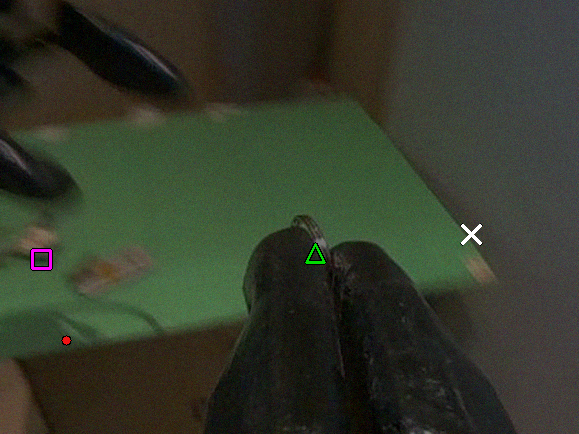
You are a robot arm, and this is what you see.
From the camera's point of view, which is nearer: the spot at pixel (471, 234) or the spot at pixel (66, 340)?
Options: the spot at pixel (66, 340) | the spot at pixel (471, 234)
the spot at pixel (66, 340)

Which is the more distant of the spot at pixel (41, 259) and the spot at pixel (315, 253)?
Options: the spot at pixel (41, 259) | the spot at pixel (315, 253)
the spot at pixel (41, 259)

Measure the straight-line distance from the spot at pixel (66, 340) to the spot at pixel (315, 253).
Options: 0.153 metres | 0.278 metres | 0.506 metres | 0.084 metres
0.506 metres

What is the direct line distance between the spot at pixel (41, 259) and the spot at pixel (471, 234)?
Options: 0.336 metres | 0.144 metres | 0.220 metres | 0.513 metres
0.513 metres

